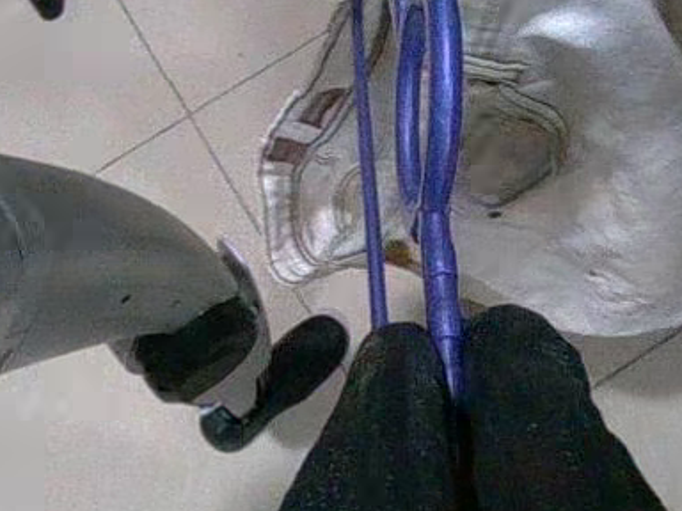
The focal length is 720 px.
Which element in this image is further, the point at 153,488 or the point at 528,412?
the point at 153,488

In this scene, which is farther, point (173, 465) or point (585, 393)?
point (173, 465)

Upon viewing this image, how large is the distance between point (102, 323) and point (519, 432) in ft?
1.08

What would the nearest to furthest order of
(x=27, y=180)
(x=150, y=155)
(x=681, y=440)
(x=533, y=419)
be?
(x=533, y=419), (x=27, y=180), (x=681, y=440), (x=150, y=155)

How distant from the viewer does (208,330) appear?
18.05 inches

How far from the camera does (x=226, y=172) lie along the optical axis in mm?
914

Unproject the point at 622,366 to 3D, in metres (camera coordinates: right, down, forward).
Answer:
(0.302, 0.120, 0.744)

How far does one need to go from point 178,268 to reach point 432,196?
0.33m

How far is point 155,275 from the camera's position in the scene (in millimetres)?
390

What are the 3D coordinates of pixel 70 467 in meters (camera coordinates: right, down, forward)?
(-0.307, 0.242, 0.820)

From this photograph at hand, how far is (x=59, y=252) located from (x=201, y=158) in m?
0.63

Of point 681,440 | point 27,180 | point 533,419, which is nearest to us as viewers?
point 533,419

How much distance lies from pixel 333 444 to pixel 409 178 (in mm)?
62

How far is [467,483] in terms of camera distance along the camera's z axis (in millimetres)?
71

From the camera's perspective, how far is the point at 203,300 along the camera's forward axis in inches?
17.53

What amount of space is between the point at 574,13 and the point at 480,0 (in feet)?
0.12

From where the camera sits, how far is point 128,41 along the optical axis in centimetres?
101.8

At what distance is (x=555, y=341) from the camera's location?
82mm

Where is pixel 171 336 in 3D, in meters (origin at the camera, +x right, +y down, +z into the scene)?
(-0.105, 0.051, 0.447)

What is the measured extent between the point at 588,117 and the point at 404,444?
28.7 centimetres

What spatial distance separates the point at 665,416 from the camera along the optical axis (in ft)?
2.36

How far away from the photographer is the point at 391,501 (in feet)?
0.20

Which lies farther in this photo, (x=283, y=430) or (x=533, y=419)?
(x=283, y=430)
